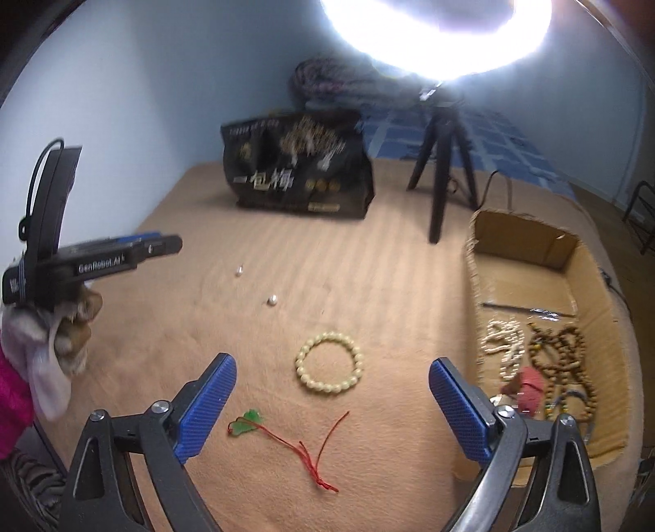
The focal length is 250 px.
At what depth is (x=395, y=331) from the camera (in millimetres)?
229

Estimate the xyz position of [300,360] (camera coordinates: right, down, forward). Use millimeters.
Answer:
(-26, 68, 219)

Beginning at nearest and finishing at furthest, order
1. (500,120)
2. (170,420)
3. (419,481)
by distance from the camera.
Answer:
(170,420), (419,481), (500,120)

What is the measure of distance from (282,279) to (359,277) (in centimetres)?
8.8

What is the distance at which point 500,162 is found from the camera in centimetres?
46.6

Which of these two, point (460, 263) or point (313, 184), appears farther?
point (313, 184)

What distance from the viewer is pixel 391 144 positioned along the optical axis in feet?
1.815

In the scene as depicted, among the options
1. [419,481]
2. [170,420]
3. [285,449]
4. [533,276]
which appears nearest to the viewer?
[170,420]

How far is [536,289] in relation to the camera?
0.722 feet

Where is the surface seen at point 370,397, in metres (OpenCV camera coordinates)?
(0.033, 0.094, 0.192)

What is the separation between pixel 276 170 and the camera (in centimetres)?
33.8

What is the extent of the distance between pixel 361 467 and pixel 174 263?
0.368 metres

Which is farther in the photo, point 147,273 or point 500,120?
point 500,120

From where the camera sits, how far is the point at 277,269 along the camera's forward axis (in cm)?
29.9

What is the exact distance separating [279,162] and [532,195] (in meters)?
0.468

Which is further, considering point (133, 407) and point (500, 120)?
point (500, 120)

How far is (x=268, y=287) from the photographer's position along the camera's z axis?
0.931 feet

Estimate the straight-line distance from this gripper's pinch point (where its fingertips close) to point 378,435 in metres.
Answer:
0.099

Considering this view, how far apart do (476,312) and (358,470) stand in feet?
0.492

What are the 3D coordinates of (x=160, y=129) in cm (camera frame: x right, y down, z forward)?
(-41.6, -38.0, 42.6)

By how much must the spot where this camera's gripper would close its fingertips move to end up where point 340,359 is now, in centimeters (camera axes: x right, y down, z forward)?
(0.8, 3.0, 8.9)

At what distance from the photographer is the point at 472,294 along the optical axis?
18.7 centimetres

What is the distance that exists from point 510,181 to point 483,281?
0.318m

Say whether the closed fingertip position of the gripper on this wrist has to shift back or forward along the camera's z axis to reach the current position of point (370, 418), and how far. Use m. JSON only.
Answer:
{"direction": "forward", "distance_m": 0.051}

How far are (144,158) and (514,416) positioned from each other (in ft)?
2.311

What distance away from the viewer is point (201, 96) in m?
0.492

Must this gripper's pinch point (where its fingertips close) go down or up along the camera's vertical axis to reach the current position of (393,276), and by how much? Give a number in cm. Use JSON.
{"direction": "up", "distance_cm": 4.5}
